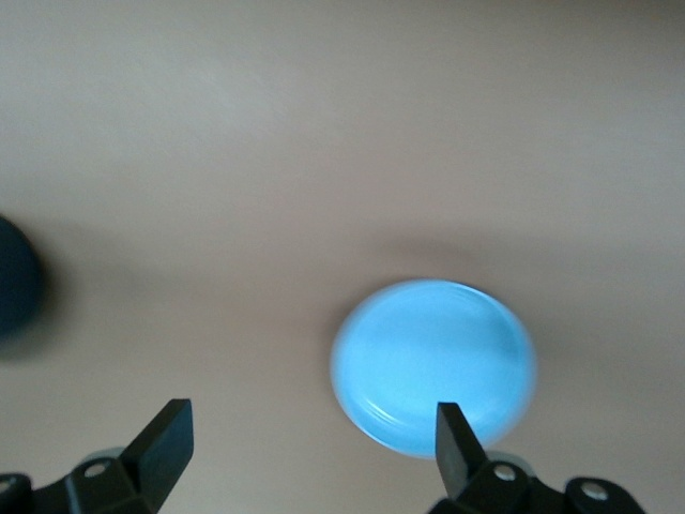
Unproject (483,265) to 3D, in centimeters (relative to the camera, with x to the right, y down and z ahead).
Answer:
(14.2, 0.7, 42.6)

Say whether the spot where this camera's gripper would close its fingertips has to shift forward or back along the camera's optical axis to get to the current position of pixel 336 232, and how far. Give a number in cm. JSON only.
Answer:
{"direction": "forward", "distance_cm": 26.4}

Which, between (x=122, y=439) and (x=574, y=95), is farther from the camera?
(x=122, y=439)

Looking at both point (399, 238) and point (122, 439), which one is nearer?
point (399, 238)

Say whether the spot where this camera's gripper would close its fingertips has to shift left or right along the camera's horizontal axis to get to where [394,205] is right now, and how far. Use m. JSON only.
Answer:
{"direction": "right", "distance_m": 0.060}

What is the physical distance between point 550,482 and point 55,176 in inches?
25.47

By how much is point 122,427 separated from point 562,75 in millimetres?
613

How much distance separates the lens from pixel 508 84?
1.273ft

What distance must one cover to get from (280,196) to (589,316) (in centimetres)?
34.5

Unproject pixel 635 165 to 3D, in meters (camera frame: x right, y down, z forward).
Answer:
(0.280, -0.090, 0.397)

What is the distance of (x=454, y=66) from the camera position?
0.387m

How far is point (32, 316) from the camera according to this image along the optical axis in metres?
0.465

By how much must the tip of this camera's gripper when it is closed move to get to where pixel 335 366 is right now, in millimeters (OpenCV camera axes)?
(1, 55, 274)

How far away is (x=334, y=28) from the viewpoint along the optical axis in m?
0.386

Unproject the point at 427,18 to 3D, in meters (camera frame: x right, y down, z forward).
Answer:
(0.076, -0.222, 0.380)

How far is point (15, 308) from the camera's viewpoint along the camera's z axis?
430 millimetres

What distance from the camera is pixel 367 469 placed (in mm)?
487

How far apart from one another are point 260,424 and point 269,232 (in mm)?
227

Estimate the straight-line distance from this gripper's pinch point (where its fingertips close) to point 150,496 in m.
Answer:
0.065

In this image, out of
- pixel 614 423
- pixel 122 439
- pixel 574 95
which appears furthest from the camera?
pixel 122 439

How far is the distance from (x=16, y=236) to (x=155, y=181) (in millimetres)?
168

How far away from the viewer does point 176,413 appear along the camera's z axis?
0.444ft

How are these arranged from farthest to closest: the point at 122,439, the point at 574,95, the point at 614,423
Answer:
the point at 122,439 > the point at 614,423 > the point at 574,95

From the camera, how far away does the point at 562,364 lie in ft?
1.458

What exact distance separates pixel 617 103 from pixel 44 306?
636 millimetres

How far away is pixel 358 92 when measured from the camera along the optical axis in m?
0.398

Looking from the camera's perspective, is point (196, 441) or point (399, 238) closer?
point (399, 238)
